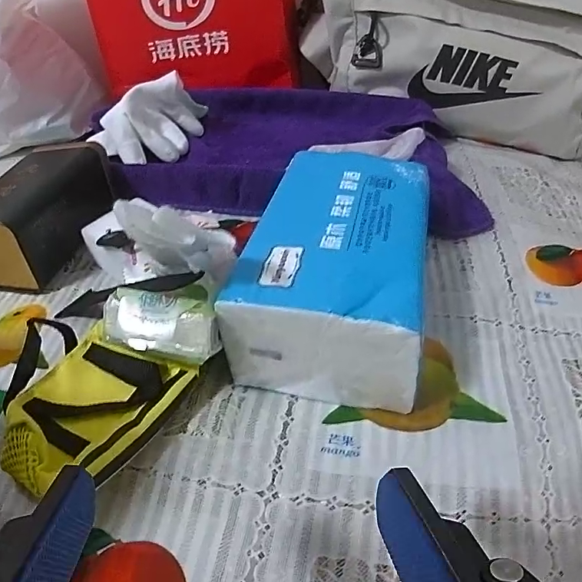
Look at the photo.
If every pixel's x were replaced by width minus x, which side would the yellow pouch land on, right or left? Answer in JSON. -> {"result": "right"}
If the robot turns its camera a little to the right, does the grey Nike bag at (510, 68) move toward the middle of the view? Answer in JSON. -> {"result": "yes"}
In the camera's image, would moving the yellow pouch straight to the right head it toward the tissue pack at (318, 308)? Answer in JSON. -> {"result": "yes"}
Putting the white glove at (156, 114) and the tissue pack in a lunchbox without changing their sideways order in the image, on which side does the tissue pack end up: left or right? Answer in JSON. -> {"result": "right"}
